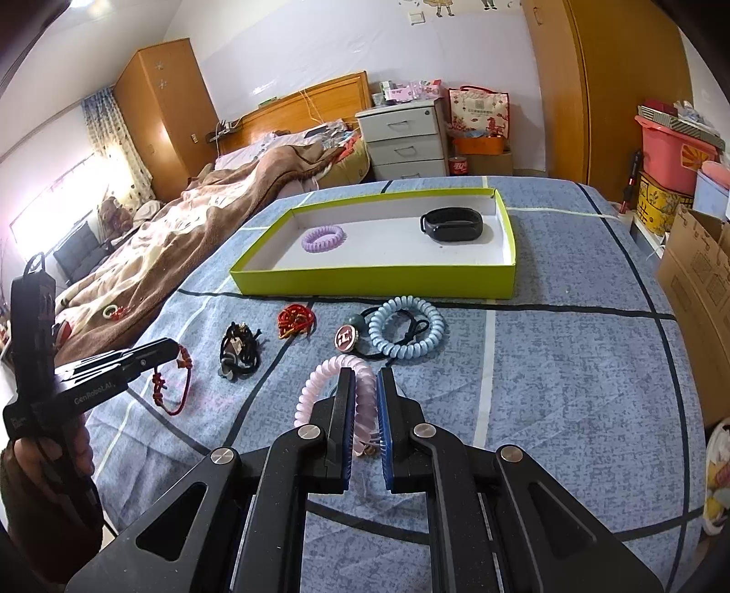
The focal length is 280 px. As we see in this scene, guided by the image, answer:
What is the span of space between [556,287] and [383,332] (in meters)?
0.147

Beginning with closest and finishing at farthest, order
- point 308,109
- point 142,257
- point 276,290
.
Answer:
point 276,290
point 142,257
point 308,109

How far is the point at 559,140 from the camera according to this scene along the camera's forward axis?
907mm

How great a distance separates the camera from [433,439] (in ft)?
0.229

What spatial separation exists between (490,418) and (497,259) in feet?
0.487

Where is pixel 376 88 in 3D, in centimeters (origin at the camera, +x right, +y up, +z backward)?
(8.4, 137.1, -137.2)

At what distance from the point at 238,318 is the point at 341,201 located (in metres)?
0.194

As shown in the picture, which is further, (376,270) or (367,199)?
(367,199)

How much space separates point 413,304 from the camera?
0.676 feet

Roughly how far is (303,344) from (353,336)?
4.5 cm

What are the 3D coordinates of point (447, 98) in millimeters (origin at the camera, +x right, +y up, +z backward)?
(475, 1169, -1205)

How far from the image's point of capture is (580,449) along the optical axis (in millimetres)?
103

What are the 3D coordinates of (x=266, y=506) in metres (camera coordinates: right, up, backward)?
(-0.020, -0.042, -0.046)

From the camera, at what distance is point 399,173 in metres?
1.326

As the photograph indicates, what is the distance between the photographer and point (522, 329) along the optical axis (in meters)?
0.173

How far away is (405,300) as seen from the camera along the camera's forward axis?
20.8cm

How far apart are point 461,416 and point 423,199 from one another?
24.9 centimetres

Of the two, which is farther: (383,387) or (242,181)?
(242,181)

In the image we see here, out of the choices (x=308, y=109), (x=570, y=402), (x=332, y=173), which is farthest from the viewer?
(x=308, y=109)

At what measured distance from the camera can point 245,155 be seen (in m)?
1.653

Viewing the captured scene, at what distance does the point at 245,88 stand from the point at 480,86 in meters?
1.743

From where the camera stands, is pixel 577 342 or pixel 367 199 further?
pixel 367 199

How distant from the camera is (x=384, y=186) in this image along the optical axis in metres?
0.421
